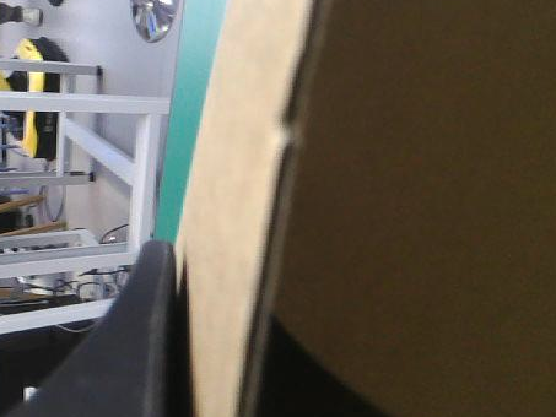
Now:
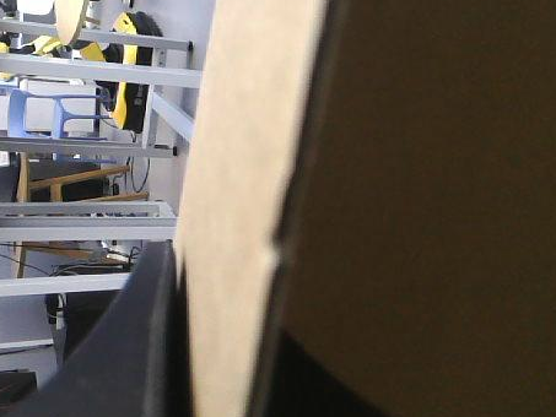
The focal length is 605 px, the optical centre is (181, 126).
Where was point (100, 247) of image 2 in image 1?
[18, 283]
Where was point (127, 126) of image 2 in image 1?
[38, 155]
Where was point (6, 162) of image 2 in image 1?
out of view
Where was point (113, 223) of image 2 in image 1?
[31, 258]
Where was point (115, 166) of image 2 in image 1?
[28, 196]
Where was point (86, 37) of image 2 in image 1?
out of view
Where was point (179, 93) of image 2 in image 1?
[92, 119]
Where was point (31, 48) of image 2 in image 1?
out of view
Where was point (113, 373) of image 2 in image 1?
on the gripper
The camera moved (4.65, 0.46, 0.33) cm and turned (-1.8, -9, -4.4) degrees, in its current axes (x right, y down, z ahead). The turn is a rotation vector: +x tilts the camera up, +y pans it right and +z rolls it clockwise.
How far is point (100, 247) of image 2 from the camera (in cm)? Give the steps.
Match in image 1: (18, 283)
Lens distortion: small
Without the rotation = (18, 283) rotated by (1.8, 9, 4.4) degrees = (107, 250)
Shift in x = 107 − 100 = 7 px, too small to triangulate
Depth by eye ≈ 303.7 cm
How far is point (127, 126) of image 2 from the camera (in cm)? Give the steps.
Match in image 1: (38, 155)
Lens distortion: small
Without the rotation = (38, 155) rotated by (1.8, 9, 4.4) degrees = (134, 128)
Shift in x = 134 − 127 = 7 px, too small to triangulate
Depth by eye ≈ 341.1 cm
